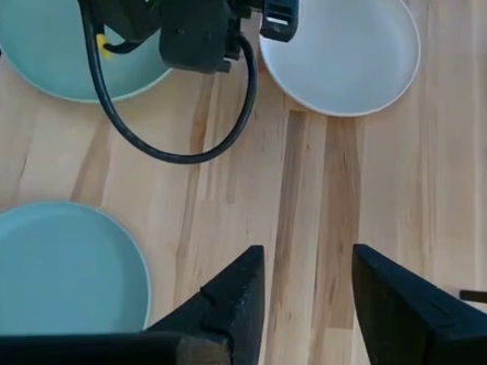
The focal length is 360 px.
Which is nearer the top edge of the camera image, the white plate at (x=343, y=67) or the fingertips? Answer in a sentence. The white plate at (x=343, y=67) is closer to the top edge than the fingertips.
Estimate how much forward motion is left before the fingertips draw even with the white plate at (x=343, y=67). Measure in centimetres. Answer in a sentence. In the pointing direction, the distance still to close between the jaws and the white plate at (x=343, y=67) is 34.8 cm.
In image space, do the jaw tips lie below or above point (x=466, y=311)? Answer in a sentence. In the frame, the jaw tips are above point (x=466, y=311).
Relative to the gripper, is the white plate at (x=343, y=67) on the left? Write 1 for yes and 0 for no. 0
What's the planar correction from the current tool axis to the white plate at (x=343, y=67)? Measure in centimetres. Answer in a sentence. The alignment correction needed for the white plate at (x=343, y=67) in the gripper frame is 6.4 cm right and 5.3 cm up.
